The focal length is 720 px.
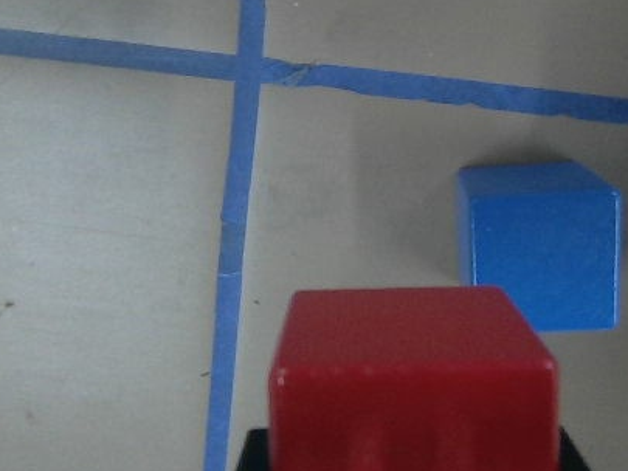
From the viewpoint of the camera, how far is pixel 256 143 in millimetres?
285

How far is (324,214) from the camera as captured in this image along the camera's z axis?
0.291 m

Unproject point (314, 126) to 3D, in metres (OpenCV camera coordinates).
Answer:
(0.000, -0.043, 0.281)

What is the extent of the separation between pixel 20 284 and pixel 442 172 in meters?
0.182

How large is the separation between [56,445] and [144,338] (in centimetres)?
6.8

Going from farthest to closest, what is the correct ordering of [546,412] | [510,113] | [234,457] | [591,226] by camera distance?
1. [234,457]
2. [510,113]
3. [591,226]
4. [546,412]

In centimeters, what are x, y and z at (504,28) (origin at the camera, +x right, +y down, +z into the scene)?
(7.1, -7.8, 26.4)

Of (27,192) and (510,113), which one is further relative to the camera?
(27,192)

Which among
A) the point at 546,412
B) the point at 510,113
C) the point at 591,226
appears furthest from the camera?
the point at 510,113

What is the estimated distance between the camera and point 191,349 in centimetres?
31.3

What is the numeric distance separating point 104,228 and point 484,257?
0.512 ft

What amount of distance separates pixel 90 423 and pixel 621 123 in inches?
10.09

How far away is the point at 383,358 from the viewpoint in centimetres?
12.5

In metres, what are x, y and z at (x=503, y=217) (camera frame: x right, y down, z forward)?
(0.062, -0.006, 0.235)

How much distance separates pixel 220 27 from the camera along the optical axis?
274 mm

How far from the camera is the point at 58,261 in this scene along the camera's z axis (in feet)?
1.007

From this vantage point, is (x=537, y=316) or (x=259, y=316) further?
(x=259, y=316)

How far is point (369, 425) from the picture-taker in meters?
0.123

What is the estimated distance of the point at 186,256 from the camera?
0.989ft

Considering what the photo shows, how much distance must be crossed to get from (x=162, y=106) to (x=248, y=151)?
38mm

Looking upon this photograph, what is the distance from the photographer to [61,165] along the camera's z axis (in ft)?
0.968

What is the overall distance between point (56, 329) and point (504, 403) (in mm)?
240

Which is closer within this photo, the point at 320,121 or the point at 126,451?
the point at 320,121
